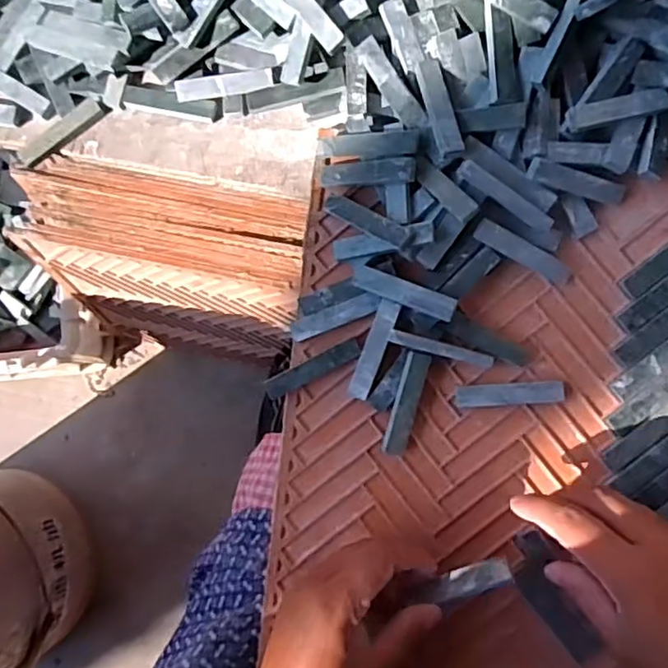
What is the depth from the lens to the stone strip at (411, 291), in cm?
36.6
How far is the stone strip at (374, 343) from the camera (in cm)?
37.6
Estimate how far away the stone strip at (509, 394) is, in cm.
37.4
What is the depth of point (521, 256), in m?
0.366
